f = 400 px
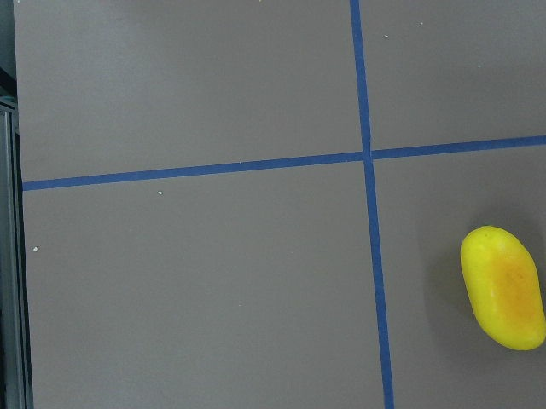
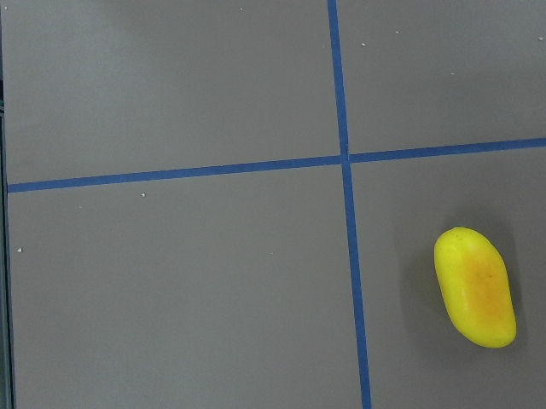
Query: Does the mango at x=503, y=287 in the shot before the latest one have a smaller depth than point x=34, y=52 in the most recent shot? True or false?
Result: True
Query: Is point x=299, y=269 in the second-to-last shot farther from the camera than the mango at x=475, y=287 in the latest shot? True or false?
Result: True
